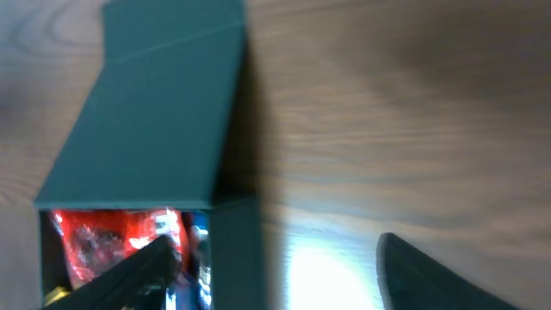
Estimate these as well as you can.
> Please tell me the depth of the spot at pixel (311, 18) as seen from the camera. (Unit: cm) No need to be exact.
24
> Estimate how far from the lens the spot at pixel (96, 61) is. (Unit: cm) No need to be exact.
35
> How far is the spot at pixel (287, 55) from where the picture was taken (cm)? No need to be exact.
25
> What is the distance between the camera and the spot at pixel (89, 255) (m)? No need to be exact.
0.26
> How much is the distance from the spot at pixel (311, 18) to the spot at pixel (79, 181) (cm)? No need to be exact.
25
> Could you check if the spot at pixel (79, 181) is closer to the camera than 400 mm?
Yep.
